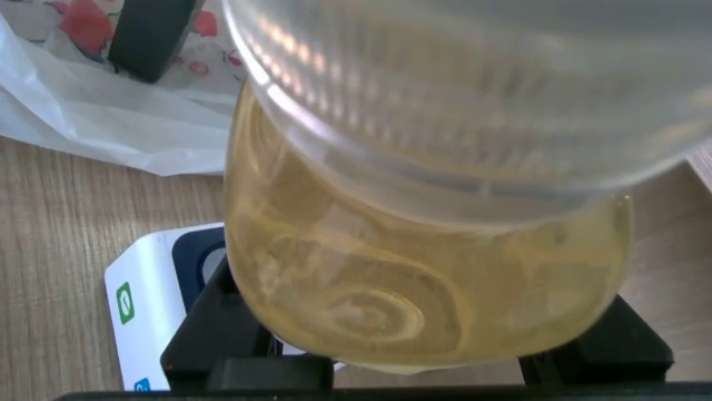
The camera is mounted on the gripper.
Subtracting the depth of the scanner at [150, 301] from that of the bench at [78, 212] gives 4 cm.
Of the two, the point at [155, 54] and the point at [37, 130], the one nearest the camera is the point at [37, 130].
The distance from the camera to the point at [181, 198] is 25 cm.
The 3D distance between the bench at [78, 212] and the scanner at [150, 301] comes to 8 cm.
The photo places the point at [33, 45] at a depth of 22 cm.
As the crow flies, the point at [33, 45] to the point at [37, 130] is 8 cm.
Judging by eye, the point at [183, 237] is 17 cm from the camera.
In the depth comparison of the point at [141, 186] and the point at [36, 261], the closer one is the point at [36, 261].
